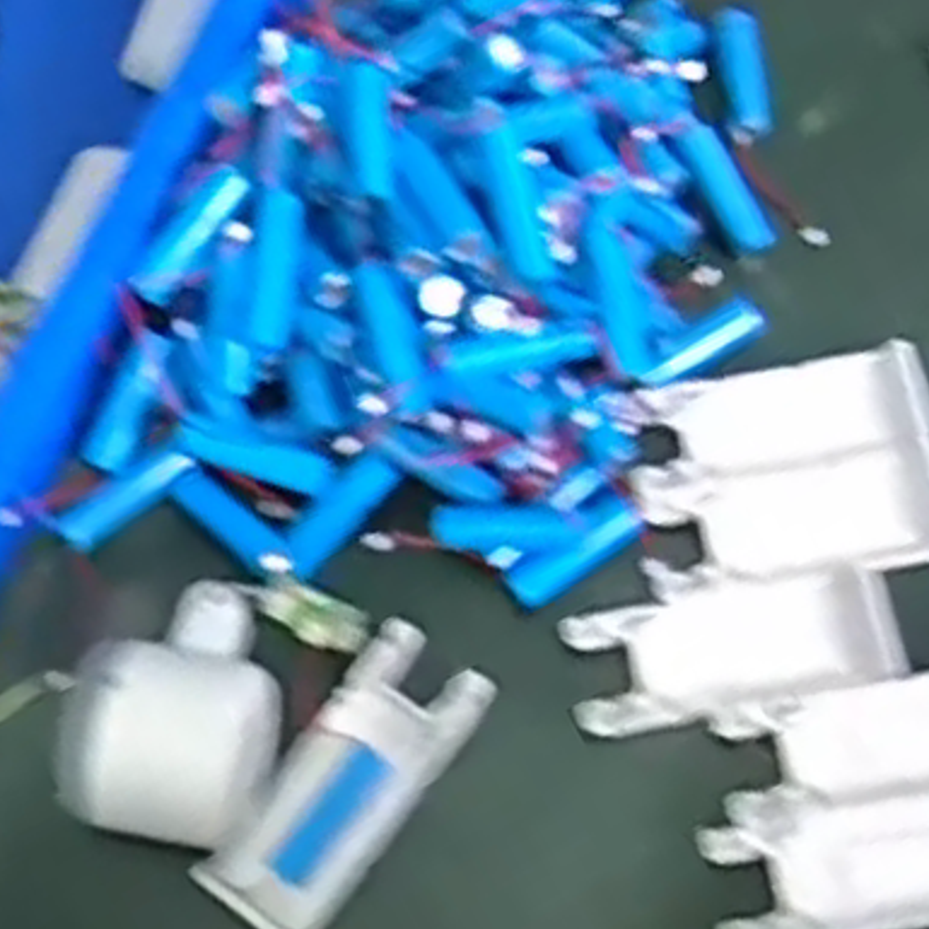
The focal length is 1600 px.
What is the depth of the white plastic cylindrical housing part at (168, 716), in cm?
50.1
